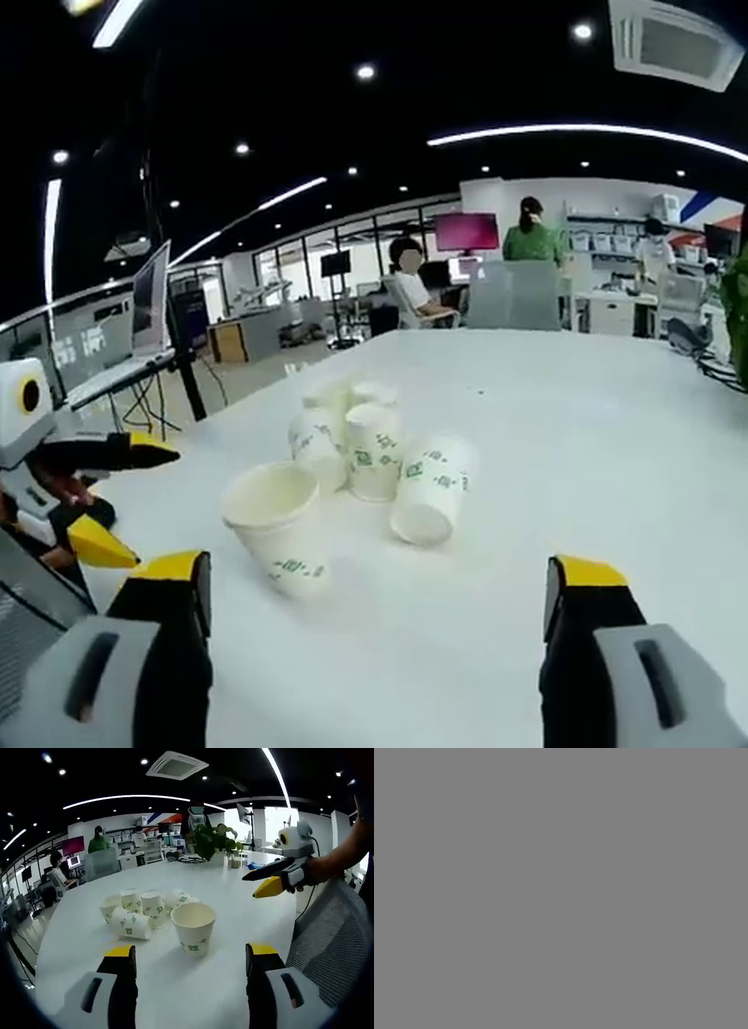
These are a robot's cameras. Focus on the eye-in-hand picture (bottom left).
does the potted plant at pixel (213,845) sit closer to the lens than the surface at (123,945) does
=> Nope
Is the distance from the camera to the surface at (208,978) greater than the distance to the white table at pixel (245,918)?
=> Nope
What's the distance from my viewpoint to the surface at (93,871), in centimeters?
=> 114.9 cm.
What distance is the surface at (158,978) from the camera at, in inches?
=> Maybe 6.6 in.
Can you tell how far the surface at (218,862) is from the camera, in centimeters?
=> Depth: 84.6 cm.
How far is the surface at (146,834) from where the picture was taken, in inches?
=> 196.6 in.
